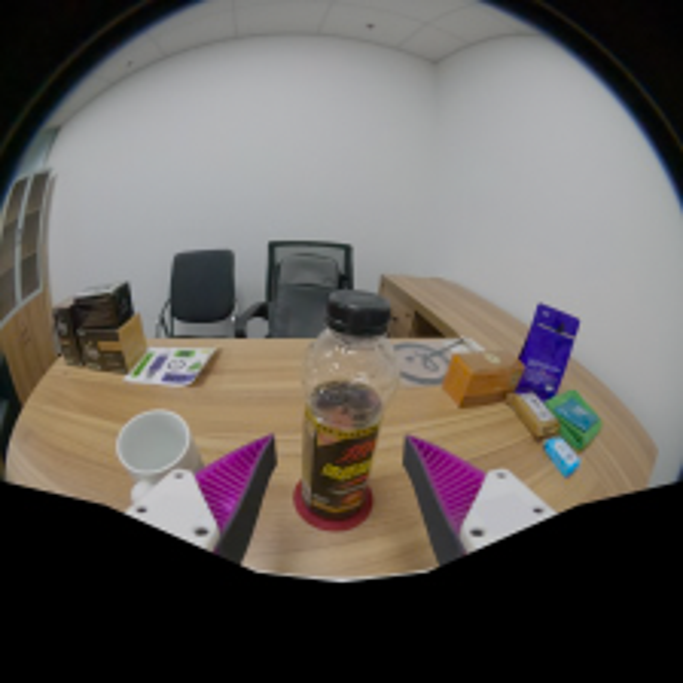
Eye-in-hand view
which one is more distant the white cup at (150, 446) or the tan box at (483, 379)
the tan box
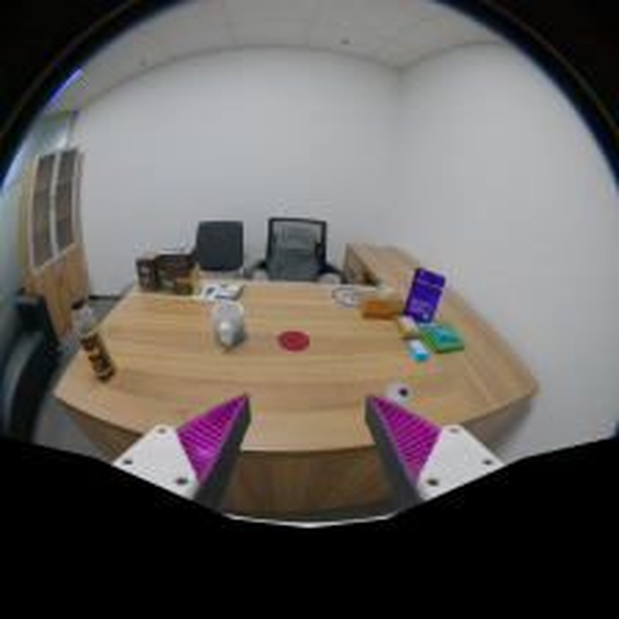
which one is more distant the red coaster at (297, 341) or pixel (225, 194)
pixel (225, 194)
